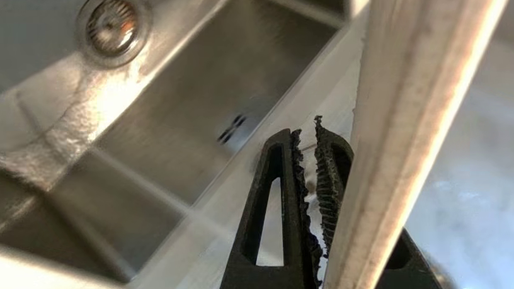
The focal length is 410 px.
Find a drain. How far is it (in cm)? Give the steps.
Pixel: (113, 29)
Endpoints: (80, 10), (145, 42)
Span in pixels = √((145 - 80)² + (42 - 10)²) = 72 px
Actual span ≈ 10.4 cm
Depth = focal length · actual span / span in pixels = 410 · 10.4 / 72 = 59.2 cm
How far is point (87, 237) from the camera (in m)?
0.545
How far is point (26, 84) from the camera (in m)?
0.497
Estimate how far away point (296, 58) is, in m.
0.628
